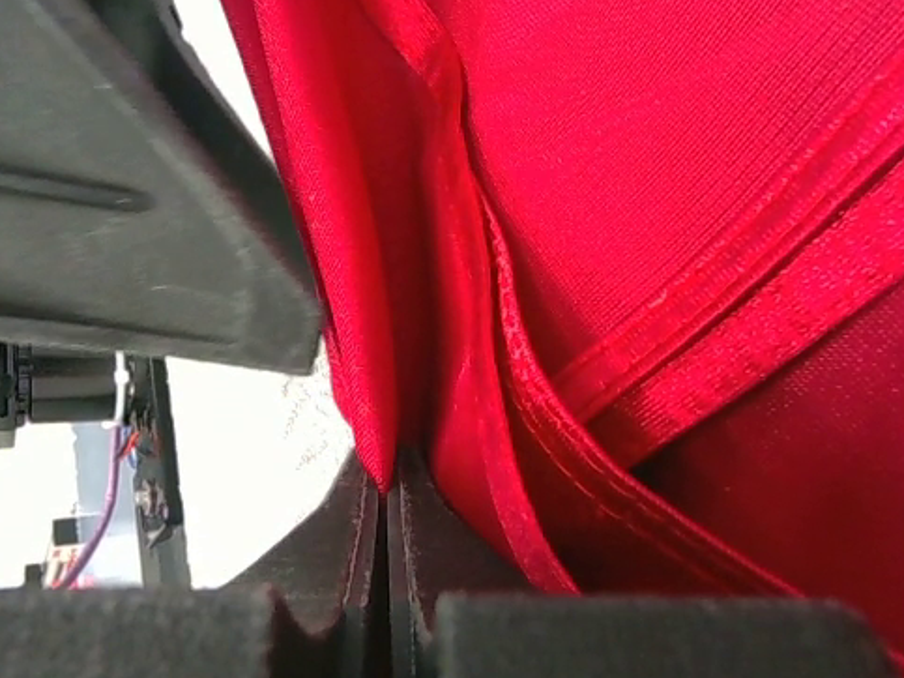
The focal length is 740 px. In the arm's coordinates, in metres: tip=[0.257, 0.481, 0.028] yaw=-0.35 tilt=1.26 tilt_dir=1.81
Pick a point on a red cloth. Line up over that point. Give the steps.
Red cloth: at (637, 175)
Spot straight below the gripper: (386, 460)
Error right in the picture ≈ 0.062 m
Error up in the picture ≈ 0.043 m
Picture right, in the arm's axes = (cos(yaw), sin(yaw)) = (cos(-0.35), sin(-0.35)) = (0.939, -0.343)
Picture up, in the arm's axes = (-sin(yaw), cos(yaw)) = (0.343, 0.939)
Move = error right × picture right + error up × picture up = 0.062 × (0.939, -0.343) + 0.043 × (0.343, 0.939) = (0.073, 0.019) m
New position = tip + move = (0.257, 0.481) + (0.073, 0.019) = (0.330, 0.500) m
Length of the move = √(0.073² + 0.019²) = 0.075 m
Lined up before the move (within 0.02 m)? 0.075 ≥ 0.02, so no
